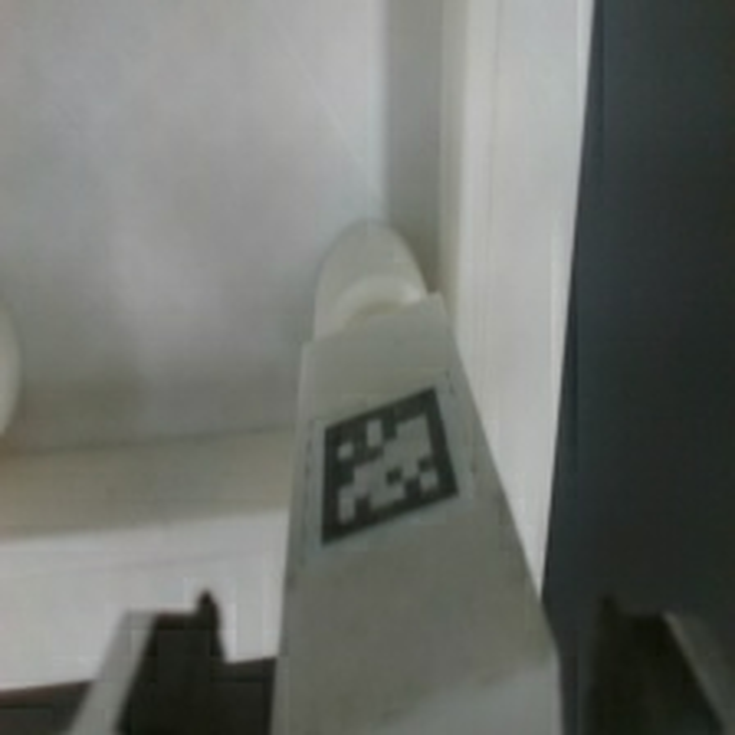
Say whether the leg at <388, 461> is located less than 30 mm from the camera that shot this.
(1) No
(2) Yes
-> (1)
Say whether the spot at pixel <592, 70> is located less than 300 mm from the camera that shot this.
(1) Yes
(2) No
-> (1)
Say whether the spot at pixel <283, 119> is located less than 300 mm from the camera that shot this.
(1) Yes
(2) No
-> (1)
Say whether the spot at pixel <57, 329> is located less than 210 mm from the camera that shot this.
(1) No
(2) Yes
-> (2)
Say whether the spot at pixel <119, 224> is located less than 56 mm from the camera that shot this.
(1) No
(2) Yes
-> (1)
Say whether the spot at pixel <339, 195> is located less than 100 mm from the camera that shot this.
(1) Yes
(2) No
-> (2)
